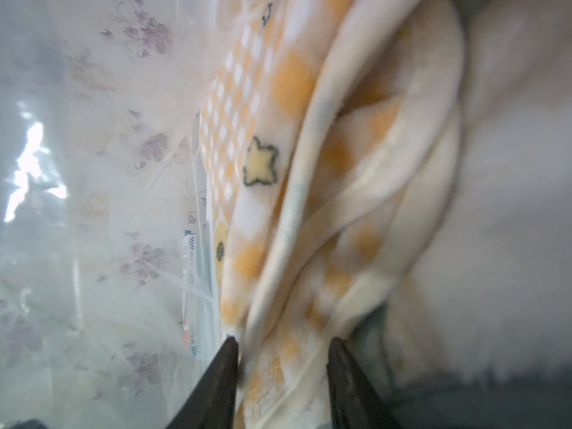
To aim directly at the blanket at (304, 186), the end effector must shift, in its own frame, up.
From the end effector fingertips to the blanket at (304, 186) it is 6 cm.
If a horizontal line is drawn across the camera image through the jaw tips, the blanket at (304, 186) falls above it.
